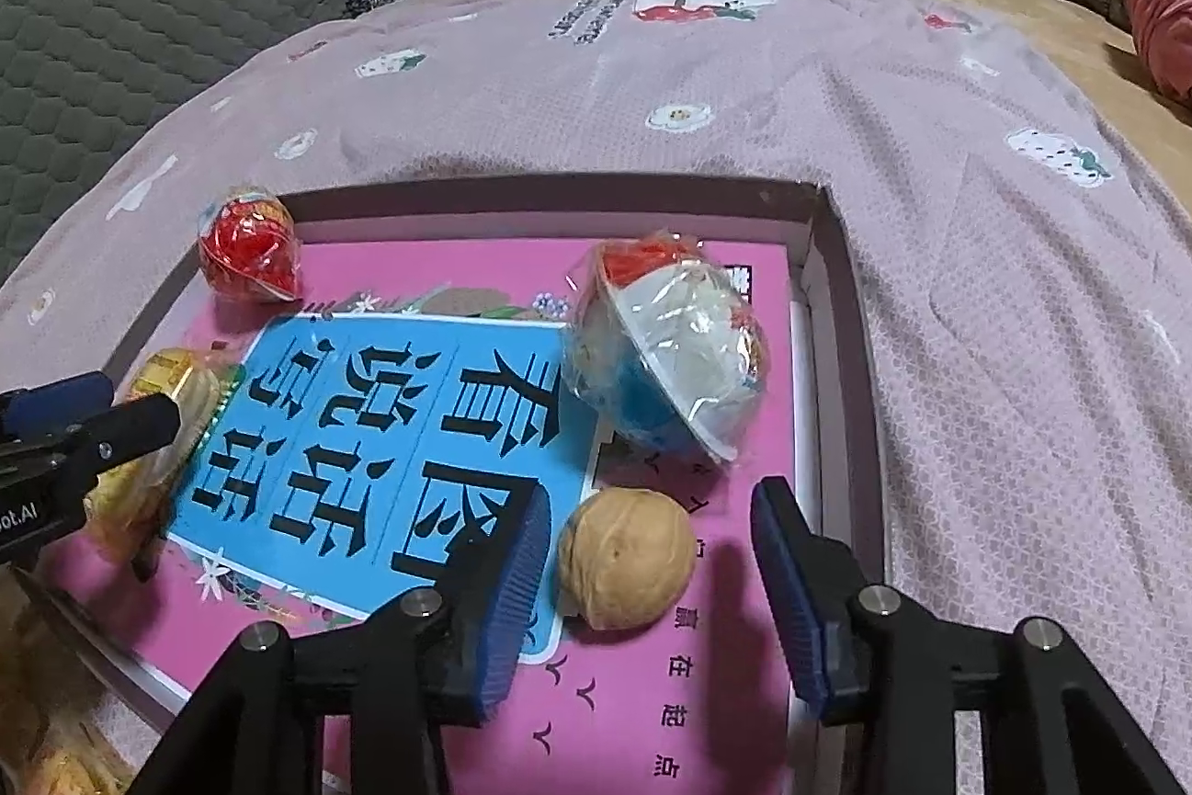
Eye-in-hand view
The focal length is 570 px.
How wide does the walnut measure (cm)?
3.1cm
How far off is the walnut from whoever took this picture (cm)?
11.6cm
